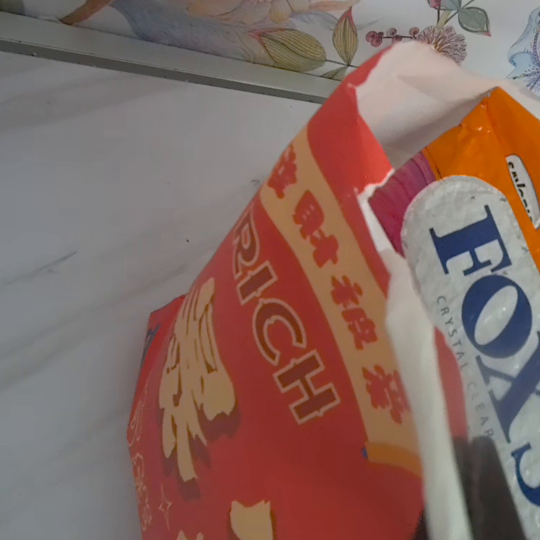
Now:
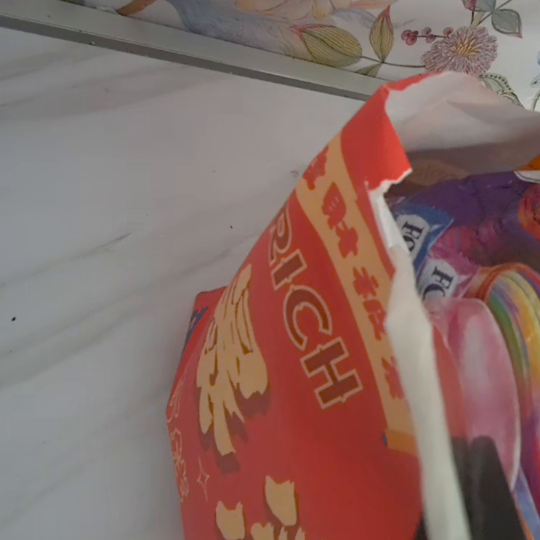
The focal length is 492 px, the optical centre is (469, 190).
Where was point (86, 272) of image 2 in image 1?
[26, 296]
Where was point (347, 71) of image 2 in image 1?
[312, 76]
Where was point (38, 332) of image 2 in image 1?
out of view
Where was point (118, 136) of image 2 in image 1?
[61, 150]
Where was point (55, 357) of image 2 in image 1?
out of view
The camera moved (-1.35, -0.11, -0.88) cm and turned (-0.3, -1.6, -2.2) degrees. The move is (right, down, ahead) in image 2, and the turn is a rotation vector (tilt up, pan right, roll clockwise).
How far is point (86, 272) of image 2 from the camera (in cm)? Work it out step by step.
Match in image 1: (26, 296)
Lens distortion: small, but non-square pixels can throw off triangulation
Depth ≈ 27.4 cm
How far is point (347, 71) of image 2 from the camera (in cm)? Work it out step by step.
Match in image 1: (312, 76)
Lens distortion: small, but non-square pixels can throw off triangulation
Depth ≈ 48.5 cm
